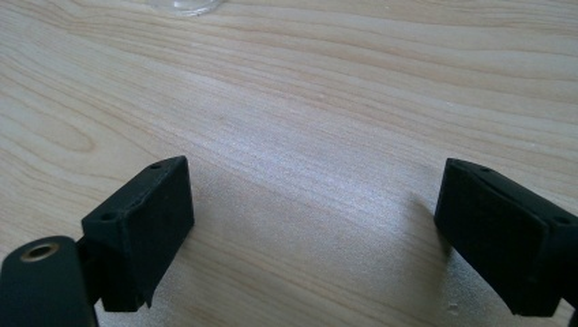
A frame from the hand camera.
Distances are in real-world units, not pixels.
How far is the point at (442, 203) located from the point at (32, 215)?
~13.5 cm.

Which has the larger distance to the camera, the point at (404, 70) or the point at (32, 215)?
The point at (404, 70).

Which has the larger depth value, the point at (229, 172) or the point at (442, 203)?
The point at (229, 172).

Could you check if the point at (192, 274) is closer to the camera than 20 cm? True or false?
True.

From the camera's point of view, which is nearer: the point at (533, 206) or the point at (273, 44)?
The point at (533, 206).

